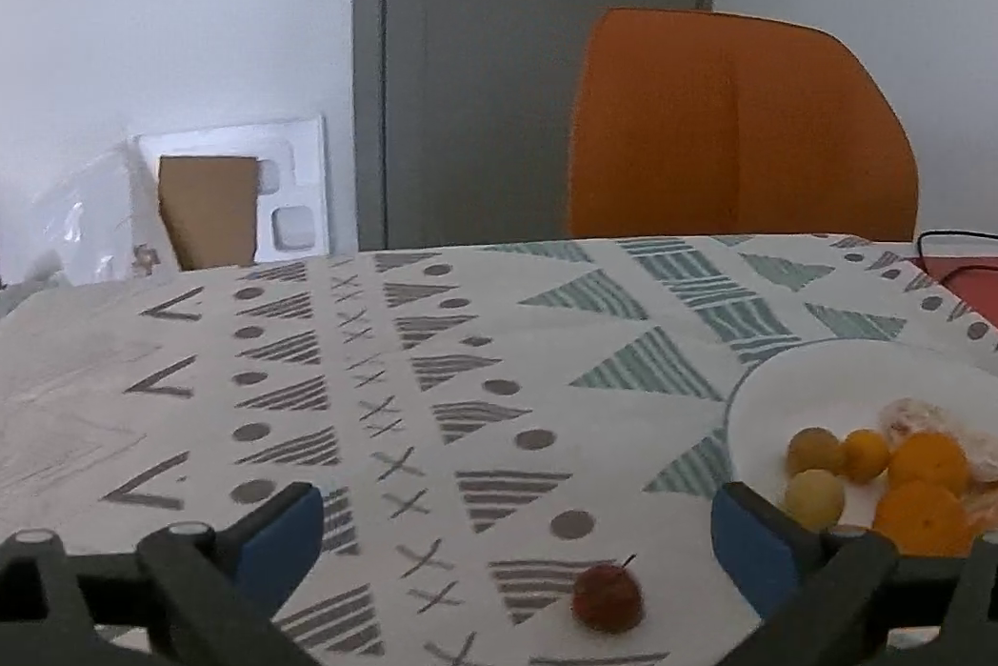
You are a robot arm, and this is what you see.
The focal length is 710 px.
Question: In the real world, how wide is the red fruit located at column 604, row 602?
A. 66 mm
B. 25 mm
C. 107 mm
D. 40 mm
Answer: B.

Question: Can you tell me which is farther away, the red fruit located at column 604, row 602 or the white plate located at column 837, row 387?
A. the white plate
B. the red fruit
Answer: A.

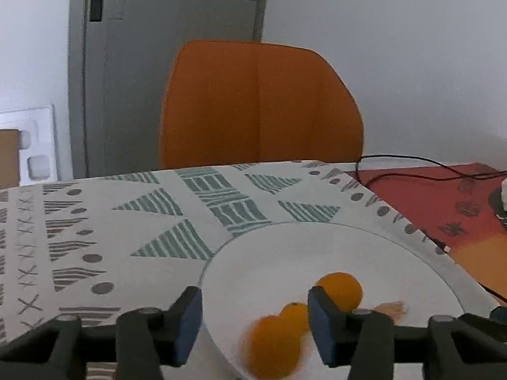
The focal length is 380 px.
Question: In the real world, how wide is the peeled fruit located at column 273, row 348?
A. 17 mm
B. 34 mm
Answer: B.

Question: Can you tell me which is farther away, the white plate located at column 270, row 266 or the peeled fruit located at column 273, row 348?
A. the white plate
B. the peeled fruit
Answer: A.

